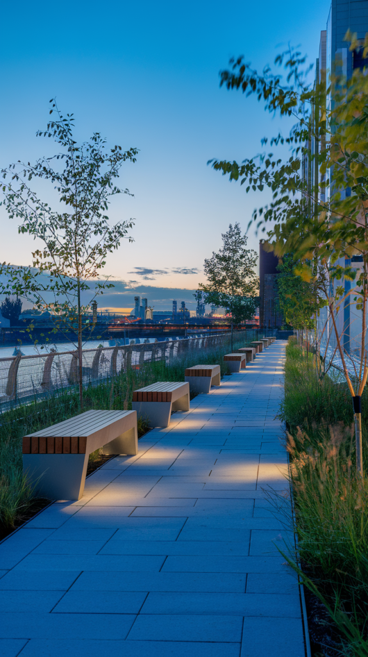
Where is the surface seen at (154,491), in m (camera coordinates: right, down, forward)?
(-0.27, 1.52, 4.93)

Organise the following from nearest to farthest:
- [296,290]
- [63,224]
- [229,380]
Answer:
[63,224] < [296,290] < [229,380]

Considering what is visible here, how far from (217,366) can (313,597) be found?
10358 mm

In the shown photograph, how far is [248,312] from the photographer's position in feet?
92.7

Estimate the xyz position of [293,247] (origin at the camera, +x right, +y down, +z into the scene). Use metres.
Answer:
(0.58, -0.43, 2.78)

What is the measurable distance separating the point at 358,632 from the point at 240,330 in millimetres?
31760

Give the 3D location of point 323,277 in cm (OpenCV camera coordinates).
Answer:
(209, -76, 793)

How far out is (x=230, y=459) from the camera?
606cm

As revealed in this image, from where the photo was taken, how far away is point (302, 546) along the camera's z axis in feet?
10.5

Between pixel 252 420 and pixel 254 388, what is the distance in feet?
14.3

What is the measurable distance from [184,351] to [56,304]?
29.1 feet

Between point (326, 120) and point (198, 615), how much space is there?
3121 millimetres

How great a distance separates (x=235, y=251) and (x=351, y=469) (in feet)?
76.9

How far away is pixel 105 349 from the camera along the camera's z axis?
1149 centimetres

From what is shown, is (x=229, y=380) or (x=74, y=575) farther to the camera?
(x=229, y=380)

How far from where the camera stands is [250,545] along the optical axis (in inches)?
143

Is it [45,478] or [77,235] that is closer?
[45,478]

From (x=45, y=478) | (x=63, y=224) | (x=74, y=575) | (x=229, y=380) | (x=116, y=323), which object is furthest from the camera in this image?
(x=116, y=323)

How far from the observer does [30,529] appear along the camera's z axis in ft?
13.3

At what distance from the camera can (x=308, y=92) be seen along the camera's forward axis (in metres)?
3.42

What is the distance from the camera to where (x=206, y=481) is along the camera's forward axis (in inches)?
205

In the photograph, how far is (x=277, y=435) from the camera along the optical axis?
7379 mm

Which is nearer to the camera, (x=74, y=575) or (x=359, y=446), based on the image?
(x=74, y=575)
